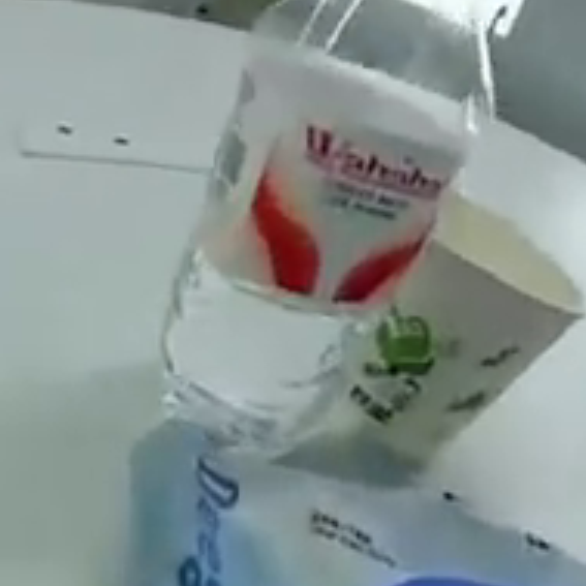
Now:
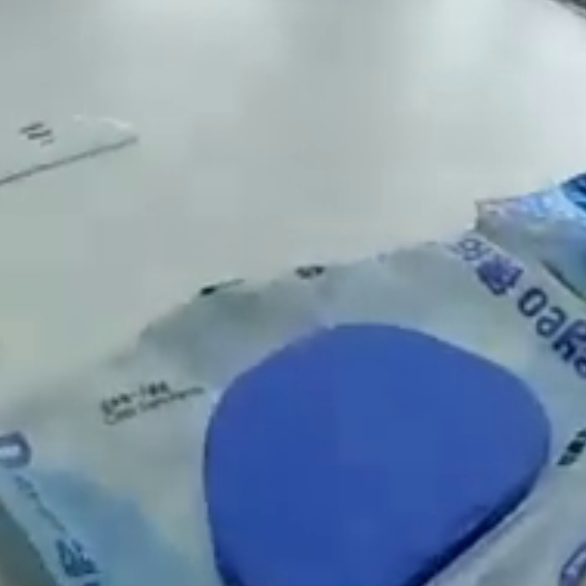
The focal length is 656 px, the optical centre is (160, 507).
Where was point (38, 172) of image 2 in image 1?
hidden
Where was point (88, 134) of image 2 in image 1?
hidden
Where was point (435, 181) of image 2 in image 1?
out of view
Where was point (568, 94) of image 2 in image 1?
out of view
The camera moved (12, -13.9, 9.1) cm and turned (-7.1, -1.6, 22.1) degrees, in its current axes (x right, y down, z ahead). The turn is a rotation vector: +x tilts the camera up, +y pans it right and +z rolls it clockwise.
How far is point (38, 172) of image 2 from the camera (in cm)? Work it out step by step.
Same point in image 1: hidden, so can't triangulate
Depth ≈ 25.9 cm
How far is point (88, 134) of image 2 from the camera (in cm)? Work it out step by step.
Same point in image 1: hidden, so can't triangulate
Depth ≈ 27.9 cm
